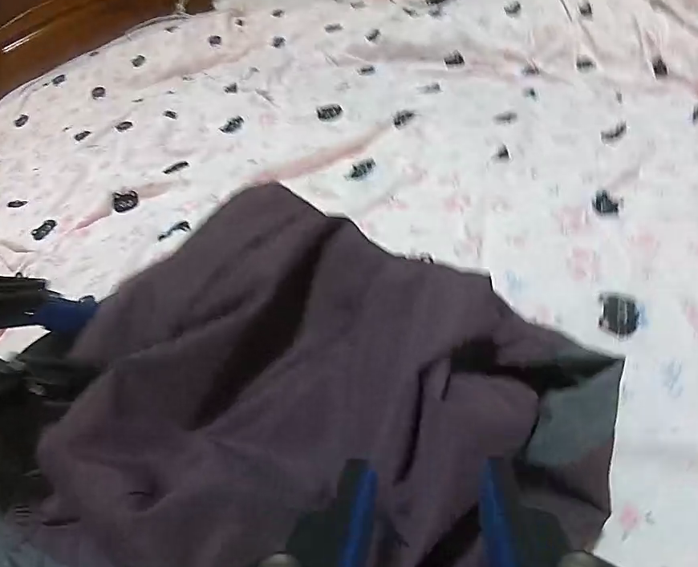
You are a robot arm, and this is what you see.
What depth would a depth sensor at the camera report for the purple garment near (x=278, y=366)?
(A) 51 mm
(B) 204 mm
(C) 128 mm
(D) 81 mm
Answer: B
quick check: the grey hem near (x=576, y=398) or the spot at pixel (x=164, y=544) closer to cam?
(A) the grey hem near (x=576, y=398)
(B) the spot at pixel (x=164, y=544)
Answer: B
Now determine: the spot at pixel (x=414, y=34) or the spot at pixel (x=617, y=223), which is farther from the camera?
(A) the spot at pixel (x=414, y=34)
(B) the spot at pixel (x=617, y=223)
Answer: A
